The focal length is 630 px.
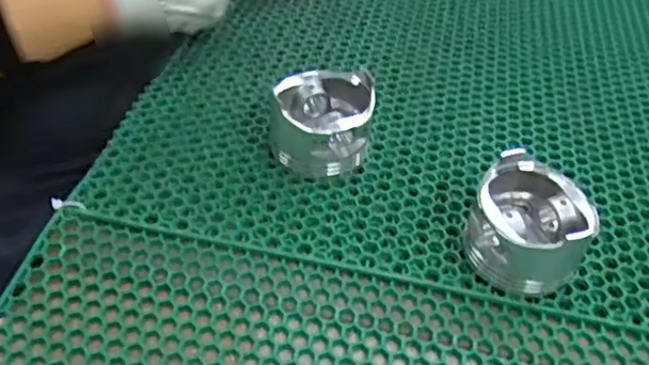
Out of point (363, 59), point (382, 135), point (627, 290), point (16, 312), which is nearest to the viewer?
point (16, 312)

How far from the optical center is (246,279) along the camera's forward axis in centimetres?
38.7

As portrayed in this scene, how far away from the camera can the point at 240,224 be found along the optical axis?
41.5 centimetres

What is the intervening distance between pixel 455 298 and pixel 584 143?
19.8 cm

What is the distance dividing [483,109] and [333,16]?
0.603 ft

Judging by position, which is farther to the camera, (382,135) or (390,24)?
(390,24)

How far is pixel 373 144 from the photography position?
1.574 ft

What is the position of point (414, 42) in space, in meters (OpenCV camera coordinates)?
(0.085, -0.132, 0.589)

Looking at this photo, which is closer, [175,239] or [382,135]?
[175,239]

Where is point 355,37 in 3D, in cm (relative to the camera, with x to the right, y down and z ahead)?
(2.9, -13.5, 58.7)

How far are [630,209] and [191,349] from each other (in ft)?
1.04

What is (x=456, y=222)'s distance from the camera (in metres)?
0.43

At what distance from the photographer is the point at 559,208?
0.39 m

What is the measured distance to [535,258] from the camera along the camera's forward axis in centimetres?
40.5

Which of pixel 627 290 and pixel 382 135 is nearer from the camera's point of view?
pixel 627 290

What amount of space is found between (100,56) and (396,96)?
33.2 cm

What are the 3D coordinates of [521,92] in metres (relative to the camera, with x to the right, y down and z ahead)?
(0.171, -0.078, 0.545)

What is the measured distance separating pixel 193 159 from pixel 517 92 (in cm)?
28.3

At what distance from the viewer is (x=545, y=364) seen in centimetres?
36.1

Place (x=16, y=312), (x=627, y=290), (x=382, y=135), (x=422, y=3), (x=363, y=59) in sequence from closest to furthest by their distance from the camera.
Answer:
(x=16, y=312), (x=627, y=290), (x=382, y=135), (x=363, y=59), (x=422, y=3)

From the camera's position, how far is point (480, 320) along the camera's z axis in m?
0.38

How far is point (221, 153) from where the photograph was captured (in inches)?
18.23

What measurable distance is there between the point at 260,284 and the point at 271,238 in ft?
0.12
